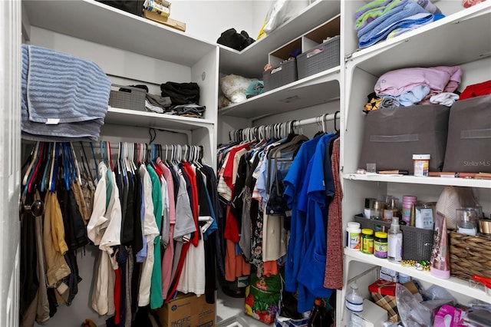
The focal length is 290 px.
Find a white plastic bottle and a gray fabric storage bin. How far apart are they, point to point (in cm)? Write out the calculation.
White plastic bottle: pixel (394, 242), depth ≈ 104.6 cm
Gray fabric storage bin: pixel (405, 137), depth ≈ 104.8 cm
Gap in the image plane ≈ 38.7 cm
Depth gap = 104.8 - 104.6 = 0.2 cm
Straight-line distance = sqrt(gap in the image plane^2 + depth gap^2) = sqrt(38.7^2 + 0.2^2) = 38.7 cm
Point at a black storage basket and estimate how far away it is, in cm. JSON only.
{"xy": [409, 238], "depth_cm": 104.1}
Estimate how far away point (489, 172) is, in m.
0.87
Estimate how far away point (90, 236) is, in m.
1.27
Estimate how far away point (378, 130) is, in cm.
112.3
